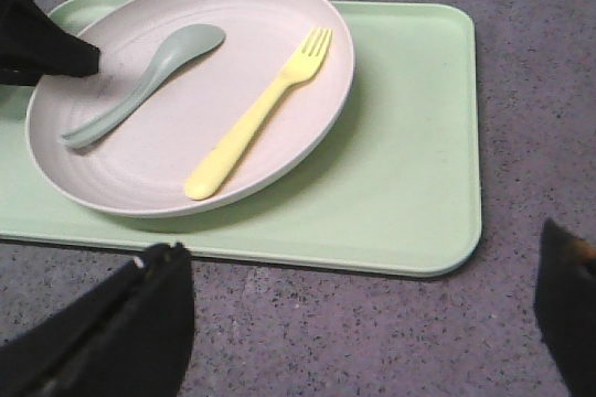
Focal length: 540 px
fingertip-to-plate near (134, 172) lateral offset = left by 14.8 centimeters
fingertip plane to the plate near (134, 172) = 23.1 centimeters
